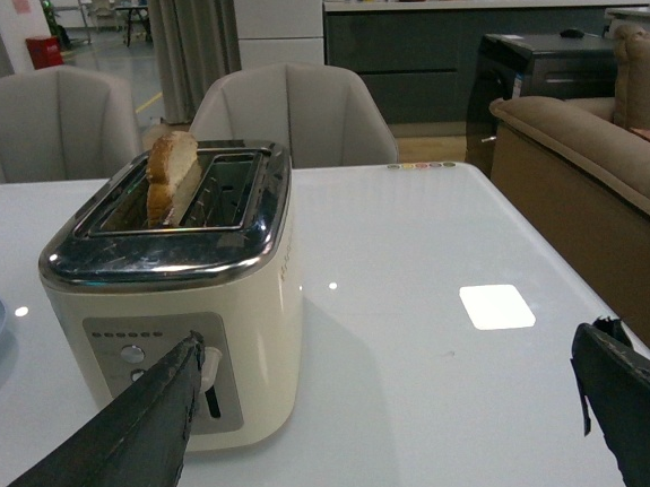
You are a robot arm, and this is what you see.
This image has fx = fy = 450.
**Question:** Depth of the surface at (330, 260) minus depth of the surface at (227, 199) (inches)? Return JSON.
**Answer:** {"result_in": 6.7}

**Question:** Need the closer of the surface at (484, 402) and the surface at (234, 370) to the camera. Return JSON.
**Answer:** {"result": "surface at (234, 370)"}

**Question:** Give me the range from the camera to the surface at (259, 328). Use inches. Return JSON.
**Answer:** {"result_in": 11.6}

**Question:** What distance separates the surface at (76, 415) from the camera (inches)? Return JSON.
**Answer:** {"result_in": 16.1}

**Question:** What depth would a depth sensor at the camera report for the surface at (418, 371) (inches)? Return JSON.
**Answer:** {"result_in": 17.4}

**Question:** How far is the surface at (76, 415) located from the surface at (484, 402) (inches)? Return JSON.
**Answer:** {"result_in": 14.5}

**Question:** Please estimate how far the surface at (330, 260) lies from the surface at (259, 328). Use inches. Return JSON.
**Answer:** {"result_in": 12.8}

